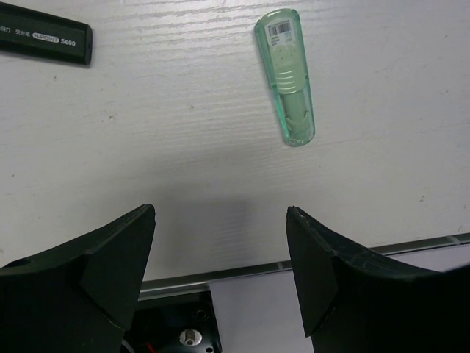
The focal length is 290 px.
> How far is the green tube laterally from where the fingertips are?
(1) 4 centimeters to the right (2) 4 centimeters to the left
(1) 4 centimeters to the right
> Given the gripper's current pointing direction, how far ahead of the fingertips is the green tube?
(1) 8 centimeters (2) 17 centimeters
(1) 8 centimeters
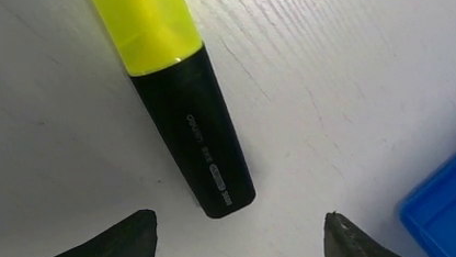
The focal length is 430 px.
> How far is the yellow cap at pixel column 146, row 14 laterally from where the fingertips are?
(1) 3 centimeters to the left (2) 3 centimeters to the right
(1) 3 centimeters to the left
> Given the gripper's current pointing direction, how far ahead of the fingertips is the yellow cap at pixel column 146, row 14?
(1) 4 centimeters (2) 8 centimeters
(1) 4 centimeters
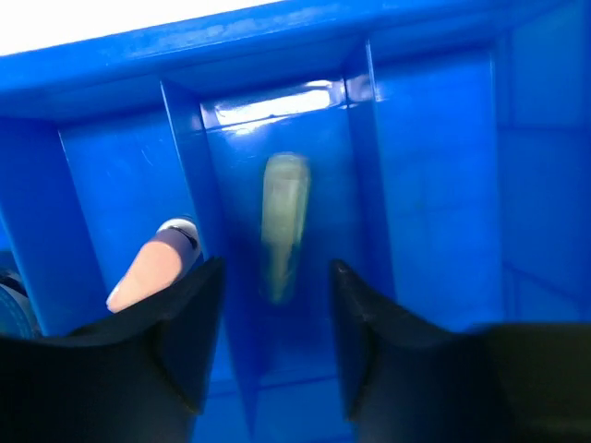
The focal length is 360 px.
> How far is the tray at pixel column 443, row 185 laterally from where the fingertips are?
(1) 9 centimeters to the right (2) 9 centimeters to the left
(1) 9 centimeters to the right
> Given the gripper's current pointing direction, how far ahead of the fingertips is the tray?
(1) 7 centimeters (2) 15 centimeters (3) 2 centimeters (4) 3 centimeters
(1) 7 centimeters
